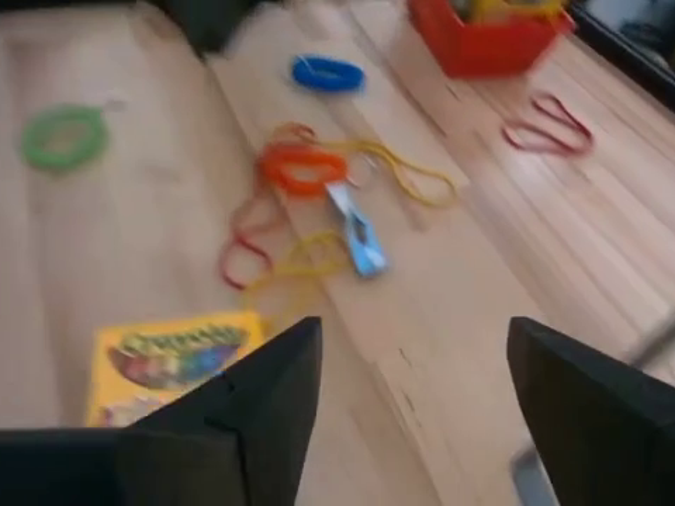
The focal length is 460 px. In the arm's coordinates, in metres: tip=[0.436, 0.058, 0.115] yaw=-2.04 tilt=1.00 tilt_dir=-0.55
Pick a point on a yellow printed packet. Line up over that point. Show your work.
Yellow printed packet: at (175, 357)
Going straight down, the gripper lands at: (368, 459)
Offset right in the picture ≈ -0.089 m
Offset up in the picture ≈ 0.033 m
Picture right, in the arm's axes = (cos(yaw), sin(yaw)) = (cos(-2.04), sin(-2.04)) = (-0.452, -0.892)
Picture up, in the arm's axes = (-sin(yaw), cos(yaw)) = (0.892, -0.452)
Move = offset right × picture right + offset up × picture up = -0.089 × (-0.452, -0.892) + 0.033 × (0.892, -0.452) = (0.070, 0.064) m
New position = tip + move = (0.436, 0.058) + (0.070, 0.064) = (0.506, 0.122) m
Distance to move = √(0.070² + 0.064²) = 0.095 m
Already lined up (within 0.02 m)? 0.095 ≥ 0.02, so no
